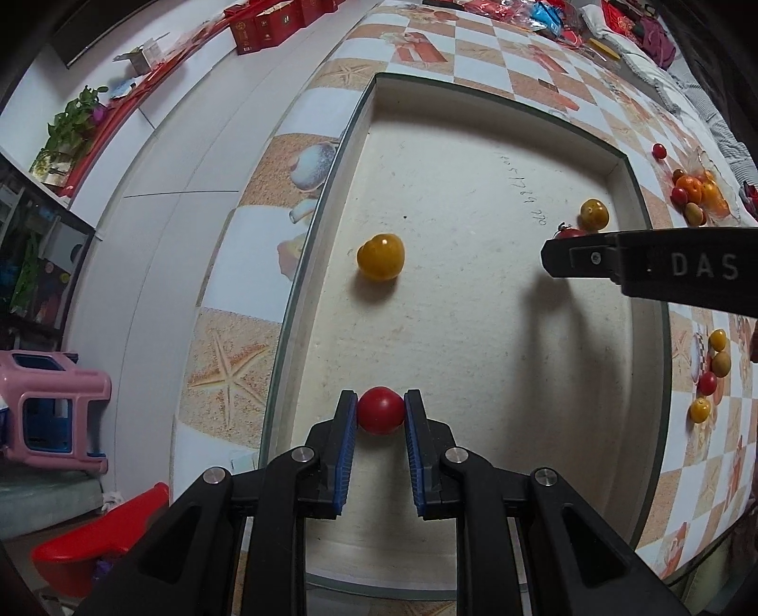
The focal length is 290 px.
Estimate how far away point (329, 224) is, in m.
0.138
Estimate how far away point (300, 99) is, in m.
0.179
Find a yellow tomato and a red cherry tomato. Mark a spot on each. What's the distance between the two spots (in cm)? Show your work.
Yellow tomato: pixel (380, 259), depth ≈ 12.8 cm
Red cherry tomato: pixel (380, 407), depth ≈ 10.9 cm
Offset in the image plane ≈ 6.0 cm
Depth offset = 12.8 - 10.9 = 1.9 cm
Total distance = sqrt(offset in the image plane^2 + depth offset^2) = sqrt(6.0^2 + 1.9^2) = 6.3 cm
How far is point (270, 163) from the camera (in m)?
0.161
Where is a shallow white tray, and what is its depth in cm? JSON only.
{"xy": [525, 360], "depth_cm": 13.6}
